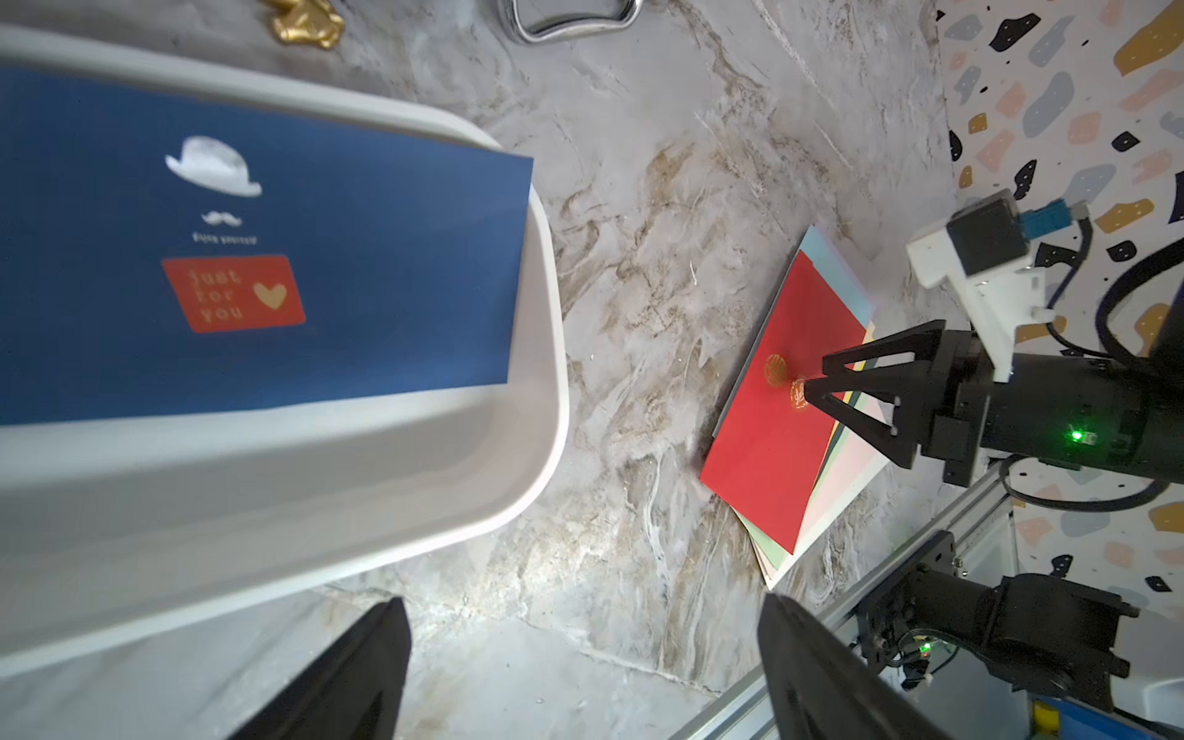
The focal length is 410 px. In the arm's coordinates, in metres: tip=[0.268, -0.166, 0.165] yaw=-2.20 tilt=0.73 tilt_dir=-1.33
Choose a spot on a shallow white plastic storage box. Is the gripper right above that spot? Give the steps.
Shallow white plastic storage box: pixel (170, 520)
Where the gripper would land: (472, 524)
Error right in the image: about -0.113 m
Error up in the image: about 0.002 m
Image right, in the arm's axes = (cos(yaw), sin(yaw)) = (cos(-2.20), sin(-2.20)) = (-0.589, -0.808)
Image up, in the arm's axes = (-sin(yaw), cos(yaw)) = (0.808, -0.589)
Move = error right * image right + error up * image up = -0.113 * (-0.589, -0.808) + 0.002 * (0.808, -0.589) = (0.068, 0.090) m
New position = tip + move = (0.268, -0.166) + (0.068, 0.090) = (0.336, -0.076) m
Distance to move = sqrt(0.068^2 + 0.090^2) = 0.113 m
Lined up (within 0.02 m)? 0.113 >= 0.02, so no
